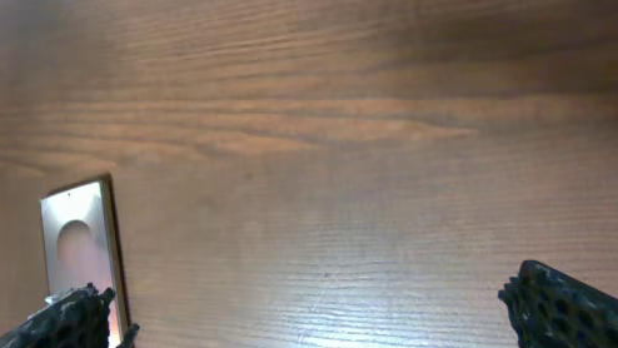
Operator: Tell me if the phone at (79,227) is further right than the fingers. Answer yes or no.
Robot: no
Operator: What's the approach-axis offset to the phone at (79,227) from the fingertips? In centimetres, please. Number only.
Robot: 22.0
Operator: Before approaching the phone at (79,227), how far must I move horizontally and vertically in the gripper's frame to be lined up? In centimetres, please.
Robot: left by 18.6, down by 12.3
